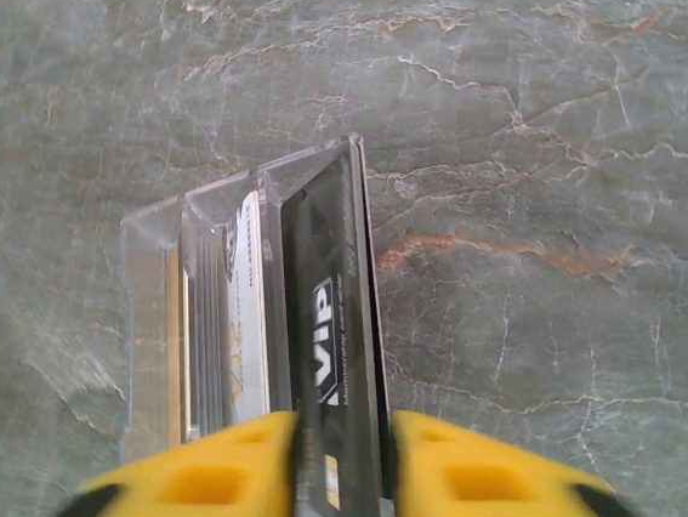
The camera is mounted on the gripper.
Between pixel (45,418) and pixel (300,408), the one more in the foreground is pixel (300,408).
The distance between the lens and pixel (266,441) is 76 mm.
In camera coordinates, pixel (441,466) has a depth of 68 mm.
Out of pixel (350,331) and pixel (223,282), the one further from the camera is pixel (223,282).
The distance separating pixel (45,418) and pixel (300,408) is roughly 170 mm.
Straight-line distance, pixel (266,441) to pixel (345,471): 43 mm.
